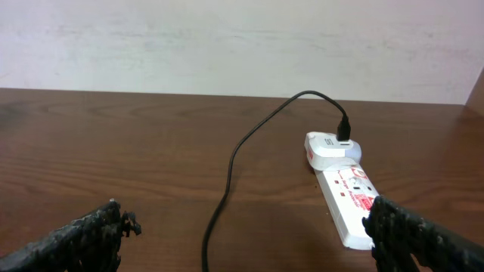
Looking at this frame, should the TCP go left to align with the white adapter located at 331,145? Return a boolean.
False

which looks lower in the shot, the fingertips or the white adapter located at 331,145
The fingertips.

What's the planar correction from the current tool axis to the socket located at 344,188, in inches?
5.3 in right / 4.8 in down.

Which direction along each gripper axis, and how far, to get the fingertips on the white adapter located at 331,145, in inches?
5.0 in right / 3.3 in down / 9.1 in forward.

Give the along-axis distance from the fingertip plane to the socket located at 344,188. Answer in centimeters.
18.7 cm.

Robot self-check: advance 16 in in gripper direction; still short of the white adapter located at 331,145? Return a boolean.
False

